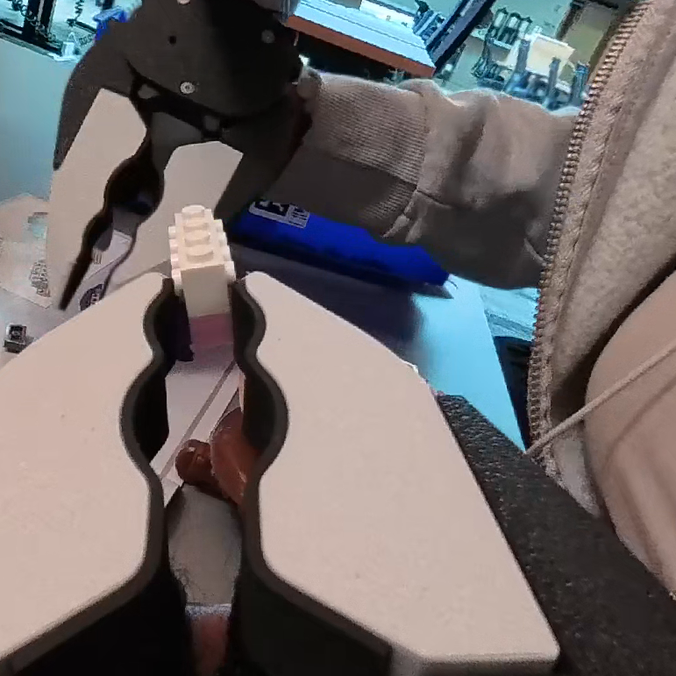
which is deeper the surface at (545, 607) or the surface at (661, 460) surface at (661, 460)
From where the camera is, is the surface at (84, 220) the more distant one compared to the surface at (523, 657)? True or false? True
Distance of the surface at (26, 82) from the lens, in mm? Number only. 651
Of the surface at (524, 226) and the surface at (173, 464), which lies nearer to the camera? surface at (173, 464)
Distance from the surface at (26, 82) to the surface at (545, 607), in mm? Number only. 722
